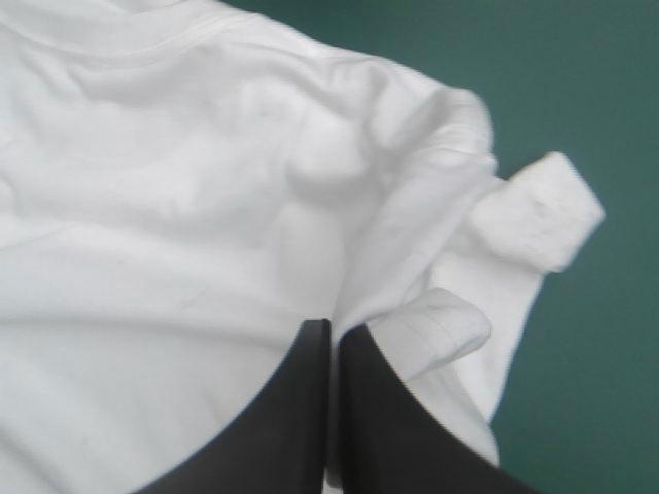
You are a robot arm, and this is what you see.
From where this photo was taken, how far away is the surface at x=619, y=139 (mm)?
223 millimetres

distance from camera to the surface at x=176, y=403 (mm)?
259 millimetres

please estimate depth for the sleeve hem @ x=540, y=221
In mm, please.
229 millimetres

